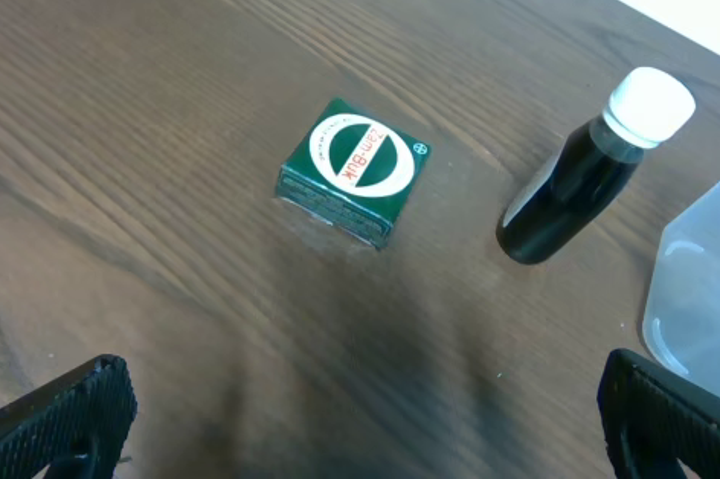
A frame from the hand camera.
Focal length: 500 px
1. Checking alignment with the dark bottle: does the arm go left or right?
right
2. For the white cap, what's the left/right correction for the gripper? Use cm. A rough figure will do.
right by 12 cm
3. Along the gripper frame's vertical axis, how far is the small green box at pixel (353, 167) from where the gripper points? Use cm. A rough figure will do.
down by 2 cm
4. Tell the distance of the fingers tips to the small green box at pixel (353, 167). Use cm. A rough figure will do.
16 cm
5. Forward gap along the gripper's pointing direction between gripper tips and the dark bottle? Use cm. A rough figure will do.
14 cm
